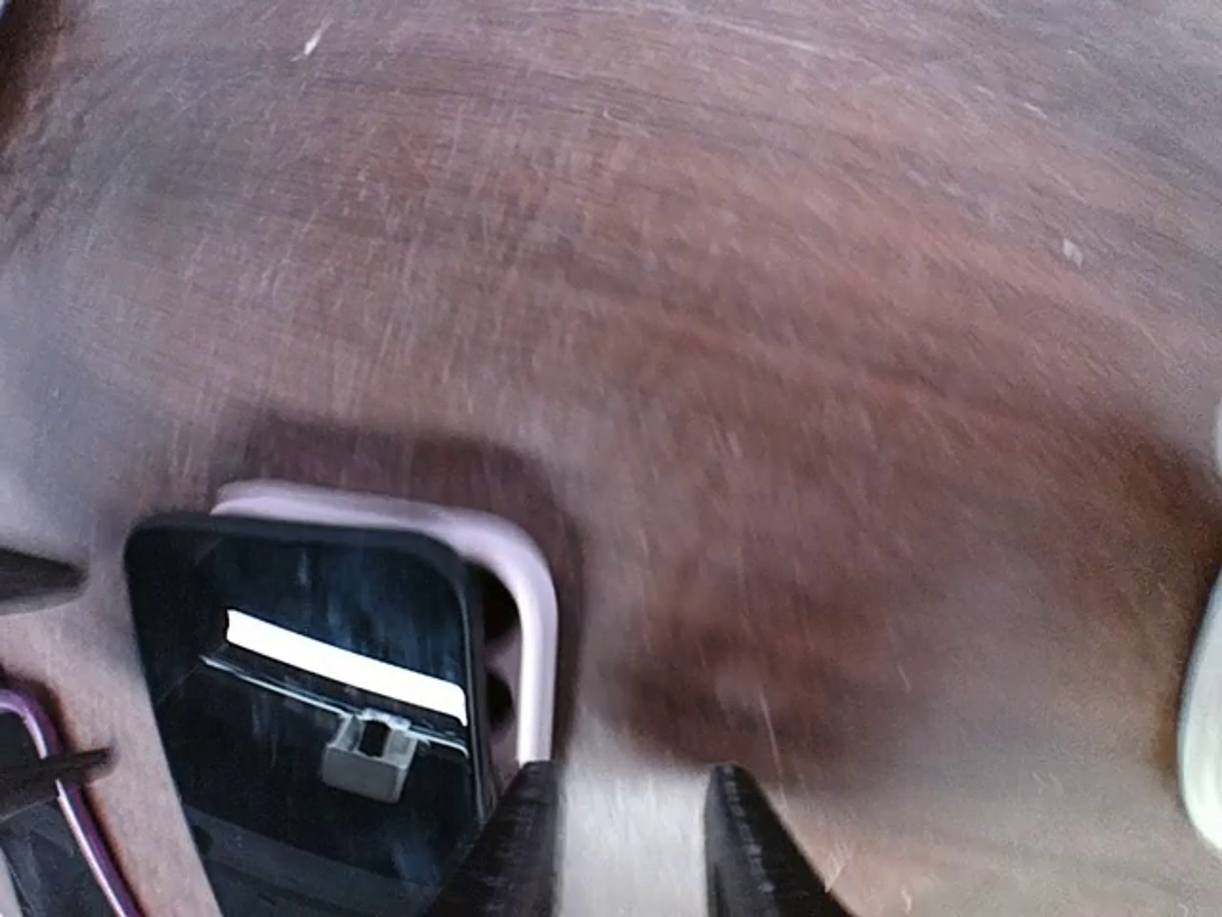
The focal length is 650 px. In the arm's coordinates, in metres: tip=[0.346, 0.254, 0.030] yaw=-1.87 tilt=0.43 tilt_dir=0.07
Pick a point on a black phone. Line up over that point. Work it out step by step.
Black phone: at (312, 654)
Where the gripper would land: (646, 755)
Gap right in the picture ≈ -0.058 m
Gap up in the picture ≈ 0.020 m
Picture right, in the arm's axes = (cos(yaw), sin(yaw)) = (cos(-1.87), sin(-1.87)) = (-0.295, -0.956)
Picture up, in the arm's axes = (-sin(yaw), cos(yaw)) = (0.956, -0.295)
Move = gap right × picture right + gap up × picture up = -0.058 × (-0.295, -0.956) + 0.020 × (0.956, -0.295) = (0.036, 0.050) m
Goal = tip + move = (0.346, 0.254) + (0.036, 0.050) = (0.382, 0.304) m
Length of the move = √(0.036² + 0.050²) = 0.062 m
Lined up already (within 0.02 m)? 0.062 ≥ 0.02, so no
